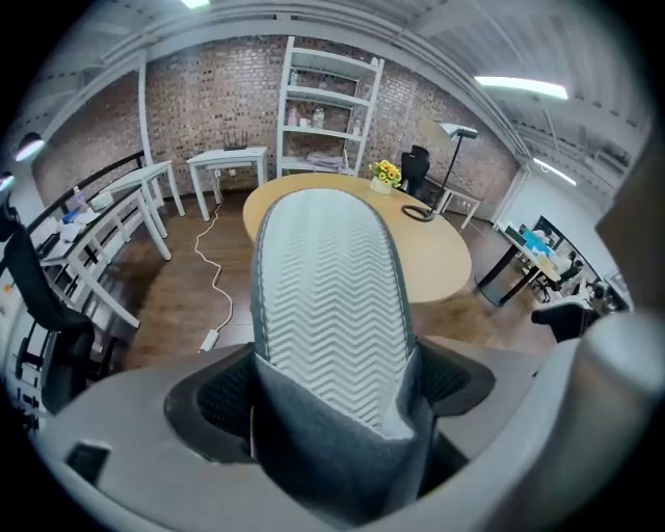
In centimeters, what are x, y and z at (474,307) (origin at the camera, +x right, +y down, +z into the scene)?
(177.1, 52.6, 155.6)

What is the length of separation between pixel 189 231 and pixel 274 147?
1786 millimetres

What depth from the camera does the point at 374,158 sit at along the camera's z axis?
2.457 meters

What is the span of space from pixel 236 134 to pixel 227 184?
980 mm

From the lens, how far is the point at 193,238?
155.0cm

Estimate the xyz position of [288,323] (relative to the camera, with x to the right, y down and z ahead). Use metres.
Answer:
(-0.024, 0.030, 0.077)

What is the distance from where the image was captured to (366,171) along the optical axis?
262.1 centimetres

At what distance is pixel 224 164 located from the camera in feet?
4.917

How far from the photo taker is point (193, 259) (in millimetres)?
1346

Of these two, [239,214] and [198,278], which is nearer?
[198,278]

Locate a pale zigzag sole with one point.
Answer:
[327,296]

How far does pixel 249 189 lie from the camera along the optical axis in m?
2.620

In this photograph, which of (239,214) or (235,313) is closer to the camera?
(235,313)

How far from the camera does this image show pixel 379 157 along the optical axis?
8.050 feet

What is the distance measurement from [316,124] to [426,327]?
257.0cm

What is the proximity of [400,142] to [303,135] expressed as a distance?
1706mm

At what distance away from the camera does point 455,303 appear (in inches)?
60.87

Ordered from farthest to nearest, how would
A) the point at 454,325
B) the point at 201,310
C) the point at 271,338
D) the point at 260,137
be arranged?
1. the point at 260,137
2. the point at 454,325
3. the point at 201,310
4. the point at 271,338
